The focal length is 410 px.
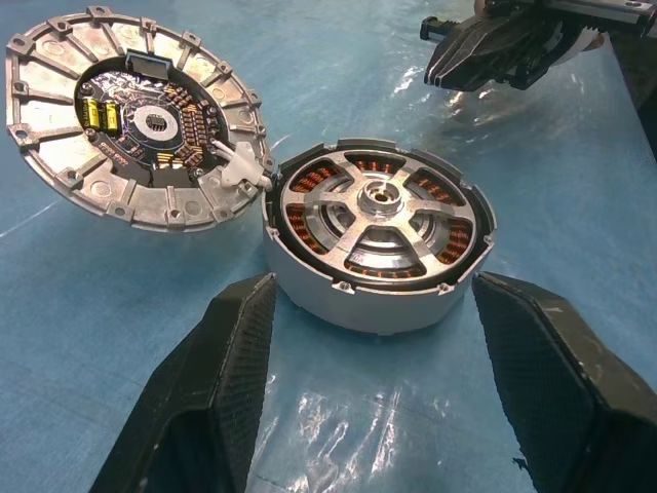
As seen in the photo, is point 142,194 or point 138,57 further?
point 138,57

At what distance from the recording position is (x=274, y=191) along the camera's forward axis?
0.17m

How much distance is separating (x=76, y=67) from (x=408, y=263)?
0.449 ft

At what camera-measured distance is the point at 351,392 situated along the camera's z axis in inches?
5.55

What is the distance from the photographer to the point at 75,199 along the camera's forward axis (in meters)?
0.12

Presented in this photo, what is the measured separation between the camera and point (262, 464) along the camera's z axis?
12.2cm

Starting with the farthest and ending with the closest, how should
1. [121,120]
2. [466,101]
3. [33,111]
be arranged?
1. [466,101]
2. [121,120]
3. [33,111]

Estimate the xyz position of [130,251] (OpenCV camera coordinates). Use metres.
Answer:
(-0.090, 0.000, 0.175)

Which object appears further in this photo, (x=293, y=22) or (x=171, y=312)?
(x=293, y=22)

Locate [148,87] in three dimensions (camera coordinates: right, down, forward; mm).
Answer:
(-74, -64, 155)

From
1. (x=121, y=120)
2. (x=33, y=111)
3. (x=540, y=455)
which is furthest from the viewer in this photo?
(x=121, y=120)

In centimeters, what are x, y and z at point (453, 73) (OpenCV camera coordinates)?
(5.4, -8.0, 18.0)

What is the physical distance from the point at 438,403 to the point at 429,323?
0.092ft

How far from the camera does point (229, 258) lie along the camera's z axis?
179mm

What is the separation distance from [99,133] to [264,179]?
0.06 metres

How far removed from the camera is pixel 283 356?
0.15m

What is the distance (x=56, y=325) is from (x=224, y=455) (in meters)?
0.12

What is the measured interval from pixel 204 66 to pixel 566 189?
0.21 meters

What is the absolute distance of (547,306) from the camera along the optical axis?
0.252 feet

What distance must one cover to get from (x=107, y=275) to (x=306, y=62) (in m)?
0.24

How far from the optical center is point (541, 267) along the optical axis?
0.20 metres

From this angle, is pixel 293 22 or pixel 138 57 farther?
pixel 293 22

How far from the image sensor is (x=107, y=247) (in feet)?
0.57
